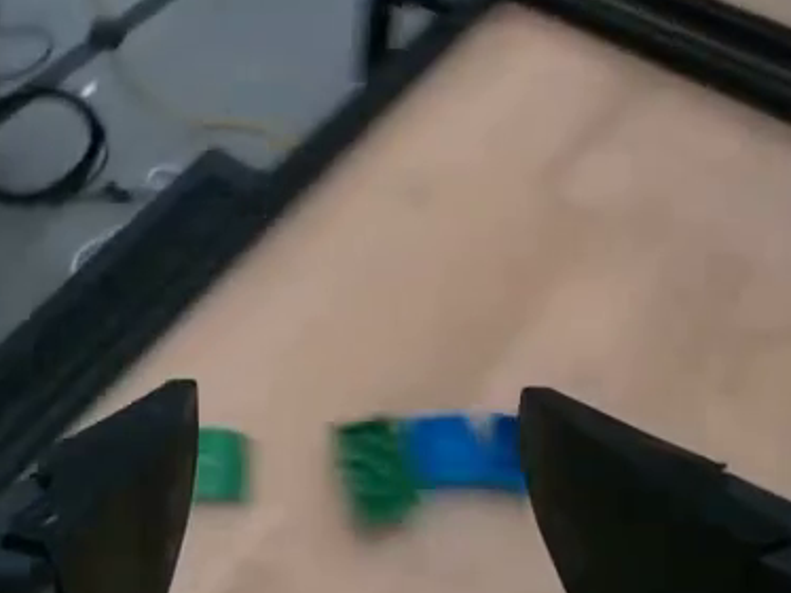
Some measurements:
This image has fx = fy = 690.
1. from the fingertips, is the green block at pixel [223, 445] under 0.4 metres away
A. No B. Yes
B. Yes
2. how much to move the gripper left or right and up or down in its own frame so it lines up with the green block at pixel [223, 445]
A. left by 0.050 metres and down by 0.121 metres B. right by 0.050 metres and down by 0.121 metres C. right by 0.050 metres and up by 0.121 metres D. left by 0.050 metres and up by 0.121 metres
A. left by 0.050 metres and down by 0.121 metres
